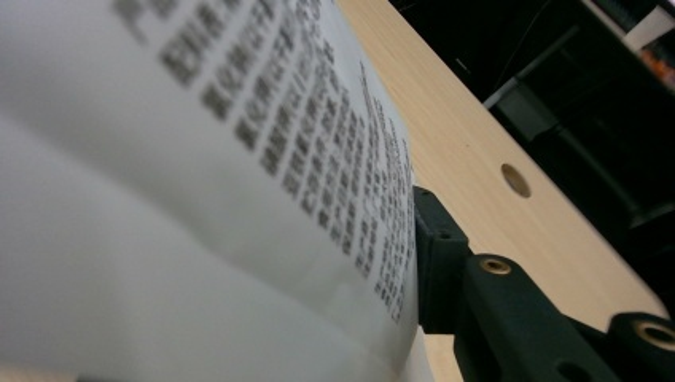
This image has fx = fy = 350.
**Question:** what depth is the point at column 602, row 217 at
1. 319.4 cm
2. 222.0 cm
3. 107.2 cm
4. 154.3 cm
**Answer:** 3

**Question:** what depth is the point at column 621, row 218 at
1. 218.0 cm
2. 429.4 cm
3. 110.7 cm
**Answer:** 3

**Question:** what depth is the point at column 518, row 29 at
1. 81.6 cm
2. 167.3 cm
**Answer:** 2

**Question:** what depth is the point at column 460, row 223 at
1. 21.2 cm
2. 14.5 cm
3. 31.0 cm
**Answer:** 3

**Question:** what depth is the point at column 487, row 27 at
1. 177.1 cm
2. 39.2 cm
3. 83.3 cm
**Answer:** 1

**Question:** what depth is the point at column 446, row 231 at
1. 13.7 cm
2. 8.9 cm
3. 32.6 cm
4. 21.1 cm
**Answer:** 2

